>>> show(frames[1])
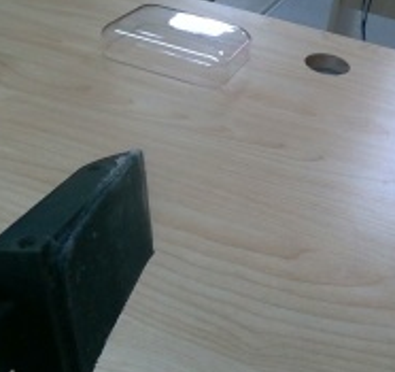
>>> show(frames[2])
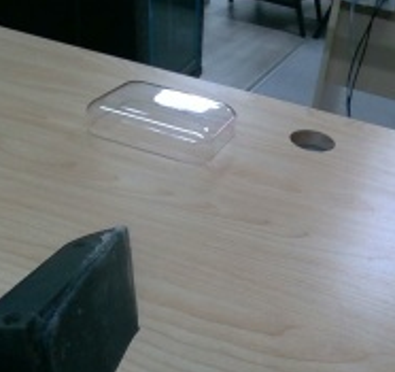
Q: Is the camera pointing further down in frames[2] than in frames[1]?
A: no
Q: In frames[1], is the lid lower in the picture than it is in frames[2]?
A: no
